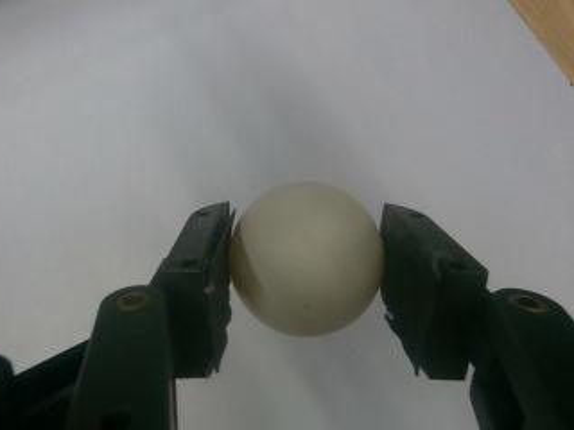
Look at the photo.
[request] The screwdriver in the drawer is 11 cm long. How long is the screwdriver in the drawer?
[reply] 11 cm
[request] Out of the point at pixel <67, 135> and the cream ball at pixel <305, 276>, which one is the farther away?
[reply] The point at pixel <67, 135>
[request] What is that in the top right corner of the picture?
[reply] It's a light brown surface that looks like wood.
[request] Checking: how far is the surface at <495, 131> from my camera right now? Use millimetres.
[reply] Approximately 263mm
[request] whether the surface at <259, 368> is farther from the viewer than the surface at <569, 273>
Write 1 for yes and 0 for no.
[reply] 0
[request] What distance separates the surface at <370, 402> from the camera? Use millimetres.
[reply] Approximately 212mm
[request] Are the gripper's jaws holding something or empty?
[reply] Holding something.
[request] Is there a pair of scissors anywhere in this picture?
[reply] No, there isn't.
